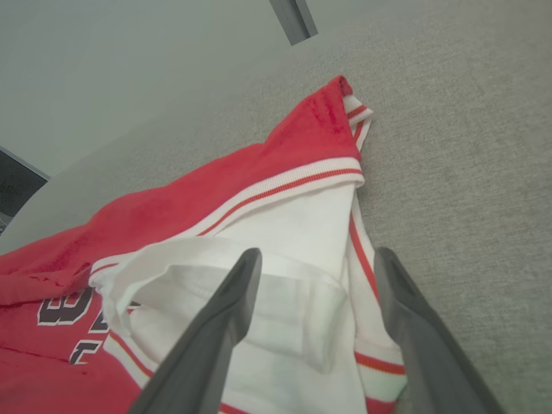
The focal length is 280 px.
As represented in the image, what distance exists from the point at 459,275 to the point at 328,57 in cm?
23.2

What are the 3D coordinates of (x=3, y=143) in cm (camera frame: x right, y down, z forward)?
(-86.5, -20.0, 99.1)

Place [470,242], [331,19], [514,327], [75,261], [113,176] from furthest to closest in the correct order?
[331,19] → [113,176] → [75,261] → [470,242] → [514,327]

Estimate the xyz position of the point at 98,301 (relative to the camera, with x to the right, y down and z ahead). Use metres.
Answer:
(-0.127, 0.068, 0.212)

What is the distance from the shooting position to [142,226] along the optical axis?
0.698 ft

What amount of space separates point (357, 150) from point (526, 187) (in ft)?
0.25

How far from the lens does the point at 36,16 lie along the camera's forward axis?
0.68m

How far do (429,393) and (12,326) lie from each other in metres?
0.33

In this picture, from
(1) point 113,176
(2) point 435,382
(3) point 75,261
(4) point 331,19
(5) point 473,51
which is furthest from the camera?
(4) point 331,19

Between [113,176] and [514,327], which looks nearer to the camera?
[514,327]

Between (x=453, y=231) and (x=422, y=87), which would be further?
(x=422, y=87)

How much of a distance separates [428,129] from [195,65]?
694mm

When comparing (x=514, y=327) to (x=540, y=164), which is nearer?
(x=514, y=327)

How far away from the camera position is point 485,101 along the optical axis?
14.3 cm

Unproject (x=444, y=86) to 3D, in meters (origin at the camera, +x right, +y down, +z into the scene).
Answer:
(0.102, -0.074, 0.165)

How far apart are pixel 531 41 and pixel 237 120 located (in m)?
0.22

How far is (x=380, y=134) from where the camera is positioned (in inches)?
6.58

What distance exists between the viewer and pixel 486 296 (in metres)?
0.09

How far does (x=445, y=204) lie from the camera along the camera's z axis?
0.398 ft

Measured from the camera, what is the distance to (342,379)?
0.310 ft

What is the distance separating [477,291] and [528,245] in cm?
2.7

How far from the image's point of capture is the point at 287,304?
11.3 cm

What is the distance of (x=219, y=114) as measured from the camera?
0.986 feet
